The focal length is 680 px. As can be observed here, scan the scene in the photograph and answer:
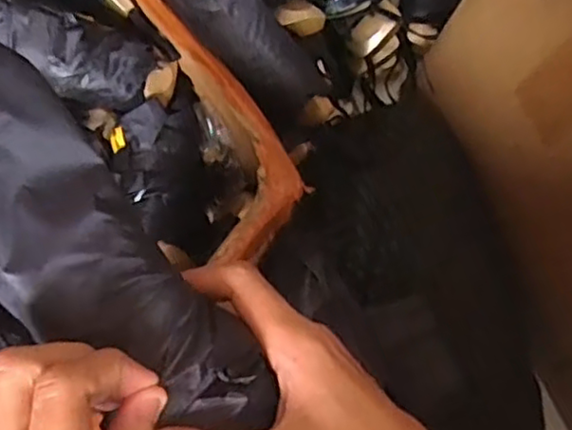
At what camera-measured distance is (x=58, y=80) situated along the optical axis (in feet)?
1.58

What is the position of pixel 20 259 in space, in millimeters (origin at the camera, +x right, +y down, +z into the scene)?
(-96, 16, 240)

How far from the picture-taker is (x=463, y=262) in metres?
0.53

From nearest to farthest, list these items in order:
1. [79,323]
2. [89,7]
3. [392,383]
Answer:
[79,323] → [392,383] → [89,7]

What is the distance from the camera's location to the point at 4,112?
0.795ft

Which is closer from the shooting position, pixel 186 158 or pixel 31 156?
pixel 31 156

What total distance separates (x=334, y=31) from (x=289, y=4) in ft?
0.30

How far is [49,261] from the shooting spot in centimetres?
24.1

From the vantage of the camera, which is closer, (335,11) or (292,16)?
(292,16)

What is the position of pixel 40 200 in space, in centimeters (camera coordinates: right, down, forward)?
(-9.0, -0.5, 24.4)

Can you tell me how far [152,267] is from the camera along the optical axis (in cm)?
25.7

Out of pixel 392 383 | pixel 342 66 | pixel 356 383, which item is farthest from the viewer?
pixel 342 66

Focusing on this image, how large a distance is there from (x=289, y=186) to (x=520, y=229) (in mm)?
201

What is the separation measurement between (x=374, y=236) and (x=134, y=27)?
0.25m

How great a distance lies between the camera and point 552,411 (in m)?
0.63

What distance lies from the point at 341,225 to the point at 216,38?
6.72 inches

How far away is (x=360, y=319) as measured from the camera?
1.587ft

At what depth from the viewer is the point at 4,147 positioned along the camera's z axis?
0.24m

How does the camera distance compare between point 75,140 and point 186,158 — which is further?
point 186,158

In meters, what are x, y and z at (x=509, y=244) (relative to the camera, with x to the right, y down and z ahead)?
(0.181, 0.023, 0.563)

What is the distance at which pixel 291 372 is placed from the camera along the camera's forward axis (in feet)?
0.88

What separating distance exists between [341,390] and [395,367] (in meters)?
0.21

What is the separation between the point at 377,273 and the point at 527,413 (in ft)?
0.49
